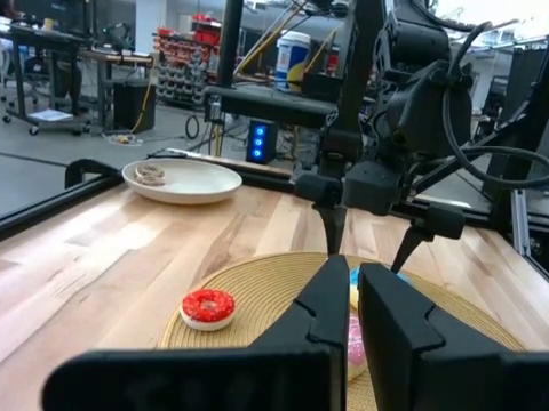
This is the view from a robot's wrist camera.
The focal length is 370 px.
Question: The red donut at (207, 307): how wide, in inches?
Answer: Maybe 1.8 in.

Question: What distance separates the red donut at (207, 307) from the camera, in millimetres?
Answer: Roughly 331 mm from the viewpoint.

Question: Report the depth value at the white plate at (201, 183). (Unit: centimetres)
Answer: 68.5 cm or so.

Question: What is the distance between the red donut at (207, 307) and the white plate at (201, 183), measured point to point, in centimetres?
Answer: I'd say 39.8 cm.

